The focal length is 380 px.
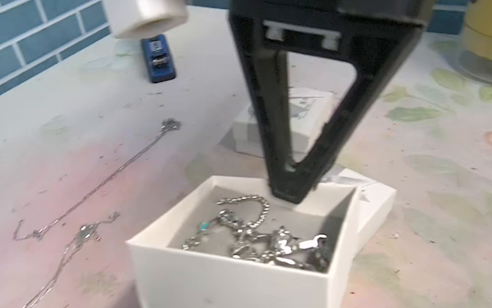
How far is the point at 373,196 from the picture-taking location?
0.27 meters

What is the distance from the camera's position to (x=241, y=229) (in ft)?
0.53

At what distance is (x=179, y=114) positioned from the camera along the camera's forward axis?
17.24 inches

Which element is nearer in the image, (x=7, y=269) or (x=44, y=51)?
(x=7, y=269)

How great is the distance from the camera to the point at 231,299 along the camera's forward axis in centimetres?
11.8

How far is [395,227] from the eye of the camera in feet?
0.96

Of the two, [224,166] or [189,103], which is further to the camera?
[189,103]

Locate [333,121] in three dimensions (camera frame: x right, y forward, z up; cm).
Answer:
(3.2, 14.7, 1.0)

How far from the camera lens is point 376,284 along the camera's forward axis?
255 mm

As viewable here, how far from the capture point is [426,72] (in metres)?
0.47

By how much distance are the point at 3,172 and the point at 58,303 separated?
19.4 cm

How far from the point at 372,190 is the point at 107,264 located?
0.666ft

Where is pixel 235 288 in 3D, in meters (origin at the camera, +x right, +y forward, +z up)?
(-0.004, 0.116, -0.040)

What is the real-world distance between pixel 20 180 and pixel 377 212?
336 millimetres

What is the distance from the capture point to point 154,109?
0.45 metres
